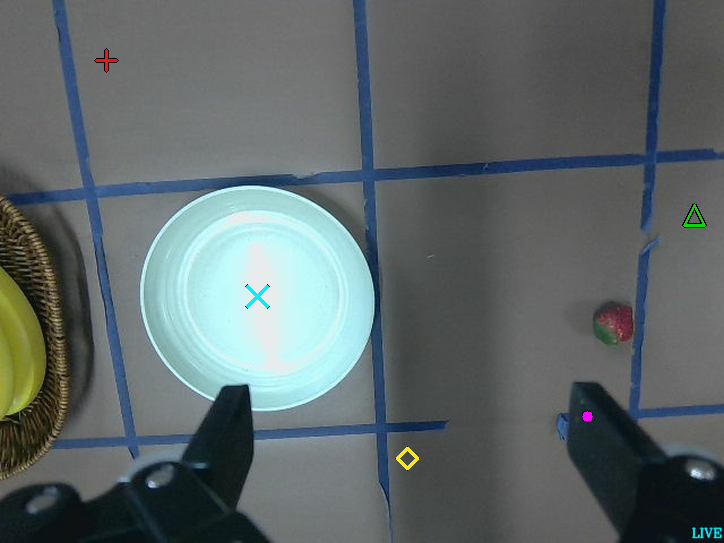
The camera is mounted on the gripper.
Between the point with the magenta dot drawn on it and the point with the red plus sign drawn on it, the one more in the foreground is the point with the magenta dot drawn on it.
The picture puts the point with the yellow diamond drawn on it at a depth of 51 centimeters.
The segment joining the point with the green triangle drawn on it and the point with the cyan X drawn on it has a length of 39 centimeters.
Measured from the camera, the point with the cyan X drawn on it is 47 centimeters away.
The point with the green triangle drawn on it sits 46 centimeters from the camera.
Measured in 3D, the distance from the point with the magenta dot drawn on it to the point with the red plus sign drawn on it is 45 centimeters.
